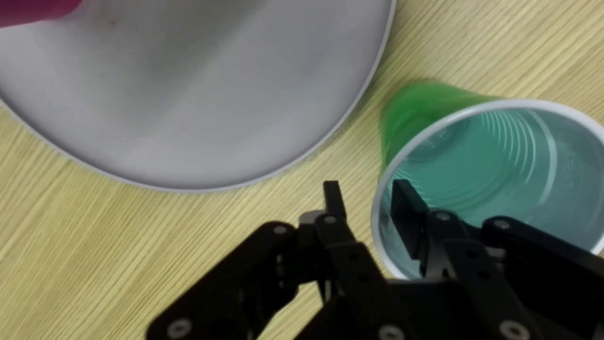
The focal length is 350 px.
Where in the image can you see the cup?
(420, 106)

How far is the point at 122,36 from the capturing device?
0.222 meters

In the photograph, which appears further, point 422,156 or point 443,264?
point 422,156

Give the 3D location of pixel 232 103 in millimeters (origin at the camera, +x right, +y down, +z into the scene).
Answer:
(-49, -46, 238)

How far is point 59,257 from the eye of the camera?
29.6cm

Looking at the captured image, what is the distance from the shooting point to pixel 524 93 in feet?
0.760

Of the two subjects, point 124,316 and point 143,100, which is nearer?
point 143,100

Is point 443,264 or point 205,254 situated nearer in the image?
point 443,264

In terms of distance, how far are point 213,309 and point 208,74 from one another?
18.0 centimetres

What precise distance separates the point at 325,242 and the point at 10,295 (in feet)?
1.160

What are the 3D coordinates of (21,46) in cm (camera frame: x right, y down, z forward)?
(-18.2, -8.0, 22.3)

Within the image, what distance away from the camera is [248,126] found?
0.244 metres

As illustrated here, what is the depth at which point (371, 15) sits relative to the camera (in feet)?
0.695

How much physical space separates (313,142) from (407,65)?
80mm

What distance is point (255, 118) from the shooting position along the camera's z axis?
24.2 centimetres

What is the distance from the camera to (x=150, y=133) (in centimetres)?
24.8

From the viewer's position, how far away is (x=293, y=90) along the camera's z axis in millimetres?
233

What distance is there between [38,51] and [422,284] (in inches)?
10.45
